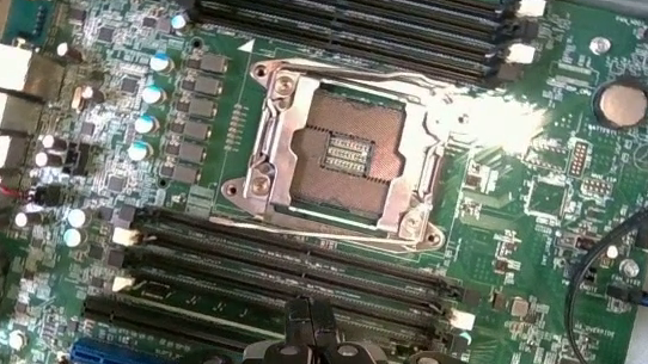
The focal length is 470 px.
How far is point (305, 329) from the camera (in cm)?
12.8
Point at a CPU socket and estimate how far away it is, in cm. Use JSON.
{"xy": [341, 155], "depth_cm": 21.4}
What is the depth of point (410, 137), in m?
0.208
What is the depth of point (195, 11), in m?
0.204
